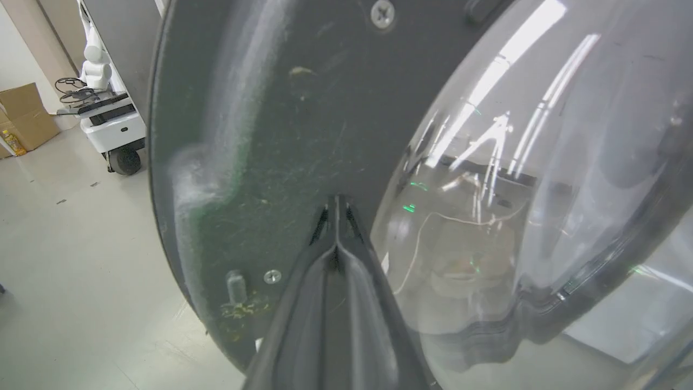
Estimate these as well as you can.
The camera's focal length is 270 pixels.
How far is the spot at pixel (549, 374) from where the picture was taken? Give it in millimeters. 471
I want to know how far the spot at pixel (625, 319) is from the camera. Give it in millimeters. 392
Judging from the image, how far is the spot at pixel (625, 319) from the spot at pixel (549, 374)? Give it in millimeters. 172
